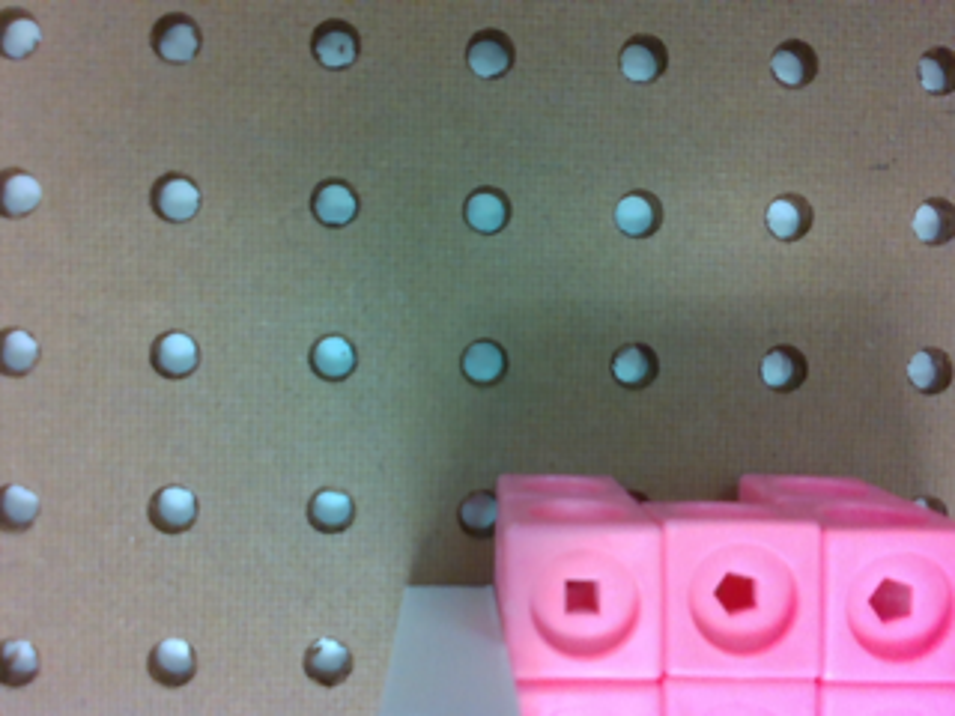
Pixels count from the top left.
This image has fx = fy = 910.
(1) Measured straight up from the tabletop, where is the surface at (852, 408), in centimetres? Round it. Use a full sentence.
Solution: Relative to the tabletop, the height of the surface at (852, 408) is 0 centimetres.
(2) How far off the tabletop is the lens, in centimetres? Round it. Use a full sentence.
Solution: The lens's height over the tabletop is 15 centimetres.
